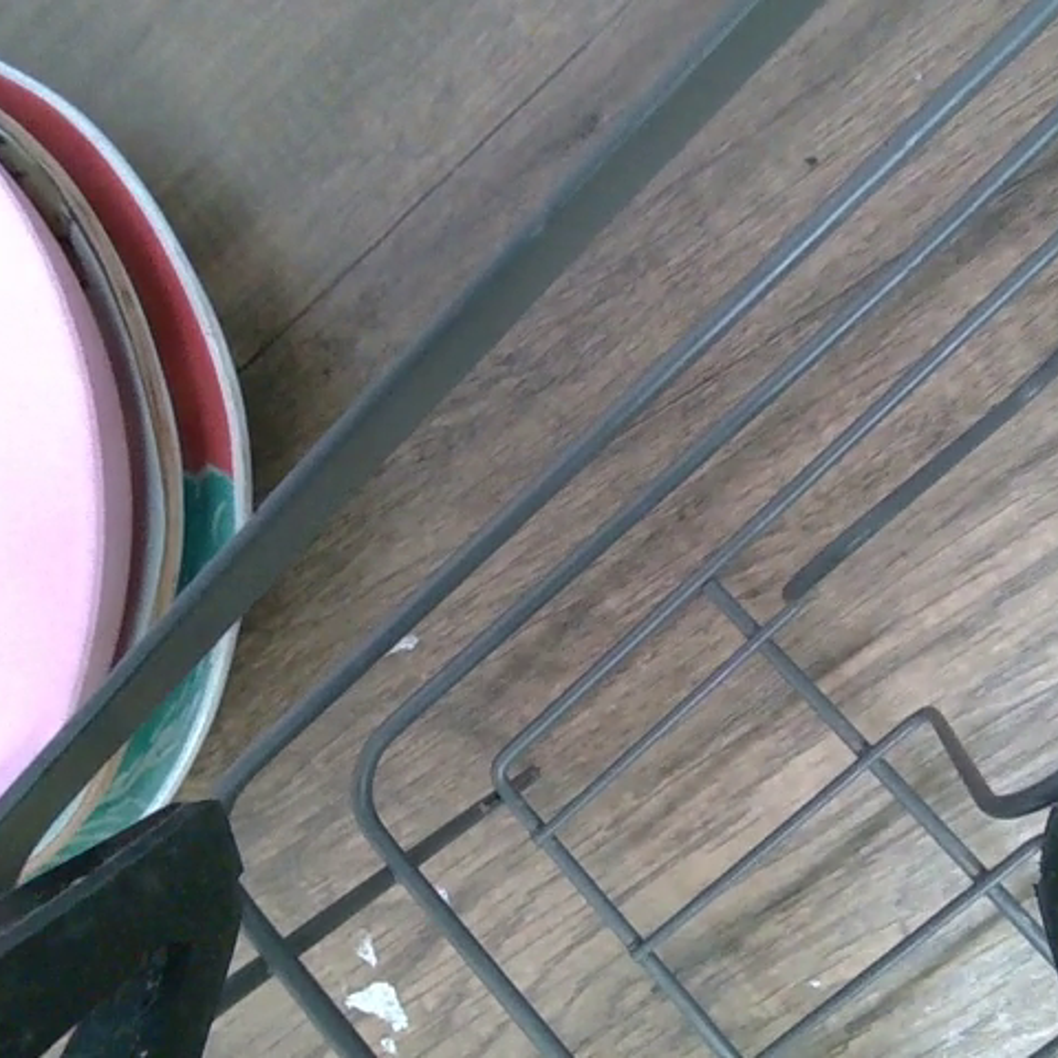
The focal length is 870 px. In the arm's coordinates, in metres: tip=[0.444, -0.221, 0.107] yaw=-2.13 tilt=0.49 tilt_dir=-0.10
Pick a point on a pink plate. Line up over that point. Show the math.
Pink plate: pixel (23, 450)
Spot straight below the gripper: (736, 700)
Offset right in the image ≈ -0.149 m
Offset up in the image ≈ 0.055 m
Image right, in the arm's axes = (cos(yaw), sin(yaw)) = (cos(-2.13), sin(-2.13)) = (-0.531, -0.848)
Image up, in the arm's axes = (-sin(yaw), cos(yaw)) = (0.848, -0.531)
Move = offset right × image right + offset up × image up = -0.149 × (-0.531, -0.848) + 0.055 × (0.848, -0.531) = (0.126, 0.097) m
Target = tip + move = (0.444, -0.221) + (0.126, 0.097) = (0.570, -0.124) m
Distance to move = √(0.126² + 0.097²) = 0.159 m
Lined up before the move (within 0.02 m)? 0.159 ≥ 0.02, so no
